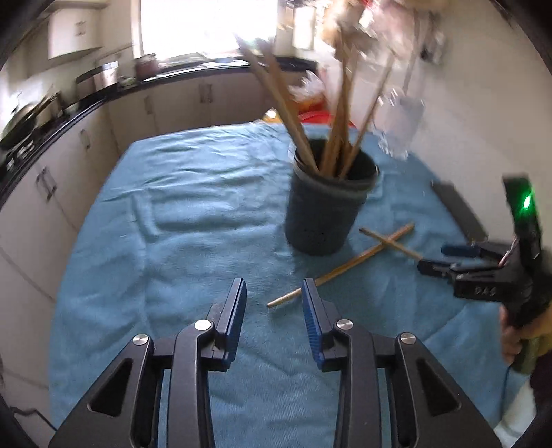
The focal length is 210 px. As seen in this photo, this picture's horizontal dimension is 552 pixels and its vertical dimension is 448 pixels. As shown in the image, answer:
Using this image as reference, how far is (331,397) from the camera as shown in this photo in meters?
0.13

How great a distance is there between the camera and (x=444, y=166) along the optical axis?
451 millimetres

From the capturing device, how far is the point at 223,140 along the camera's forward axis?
1.325 feet

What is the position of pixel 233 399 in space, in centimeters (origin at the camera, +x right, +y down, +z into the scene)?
(-3.3, 13.7, 12.8)

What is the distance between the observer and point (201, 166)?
33.2 centimetres

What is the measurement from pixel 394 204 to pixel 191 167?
0.34 metres

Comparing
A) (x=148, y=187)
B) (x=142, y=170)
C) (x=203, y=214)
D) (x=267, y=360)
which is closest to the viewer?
(x=267, y=360)

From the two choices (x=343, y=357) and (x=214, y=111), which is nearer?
(x=343, y=357)

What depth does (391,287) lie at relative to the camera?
205mm

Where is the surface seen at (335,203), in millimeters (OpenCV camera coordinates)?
(50, -22, 170)

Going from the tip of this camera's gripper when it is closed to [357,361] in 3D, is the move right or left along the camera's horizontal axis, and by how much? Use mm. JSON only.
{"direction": "right", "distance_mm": 28}

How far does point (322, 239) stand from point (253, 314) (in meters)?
0.10

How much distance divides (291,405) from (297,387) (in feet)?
0.06

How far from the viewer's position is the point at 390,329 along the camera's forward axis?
0.566 ft

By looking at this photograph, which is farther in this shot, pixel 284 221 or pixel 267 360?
pixel 284 221

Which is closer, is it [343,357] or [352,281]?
[343,357]

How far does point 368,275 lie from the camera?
215 millimetres

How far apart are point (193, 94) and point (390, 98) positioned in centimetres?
119.2

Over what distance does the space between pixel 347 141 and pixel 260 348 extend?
8.35 inches

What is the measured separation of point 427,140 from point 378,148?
0.24 m

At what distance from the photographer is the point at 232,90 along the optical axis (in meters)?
1.11

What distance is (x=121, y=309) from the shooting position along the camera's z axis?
6.49 inches

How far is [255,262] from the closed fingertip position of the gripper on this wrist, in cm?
9.1

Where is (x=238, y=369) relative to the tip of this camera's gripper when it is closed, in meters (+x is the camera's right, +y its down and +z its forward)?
(-0.030, 0.081, 0.016)

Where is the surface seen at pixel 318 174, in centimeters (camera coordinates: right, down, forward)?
(3.4, -4.2, 15.8)

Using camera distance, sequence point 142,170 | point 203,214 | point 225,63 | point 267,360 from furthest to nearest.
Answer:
1. point 225,63
2. point 142,170
3. point 203,214
4. point 267,360

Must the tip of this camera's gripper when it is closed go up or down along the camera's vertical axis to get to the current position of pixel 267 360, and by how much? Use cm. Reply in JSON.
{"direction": "down", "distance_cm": 7.6}
